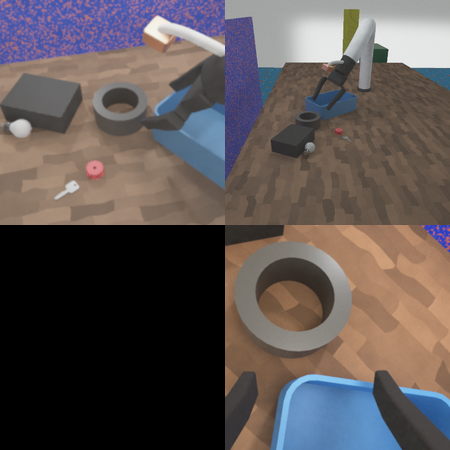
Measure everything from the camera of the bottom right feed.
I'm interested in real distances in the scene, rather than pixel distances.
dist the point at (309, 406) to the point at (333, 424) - 3.2 cm
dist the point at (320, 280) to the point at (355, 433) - 16.9 cm
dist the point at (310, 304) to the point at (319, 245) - 8.3 cm
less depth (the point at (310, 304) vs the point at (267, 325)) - the point at (267, 325)
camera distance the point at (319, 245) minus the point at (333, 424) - 5.0 cm
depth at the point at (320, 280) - 23.5 cm
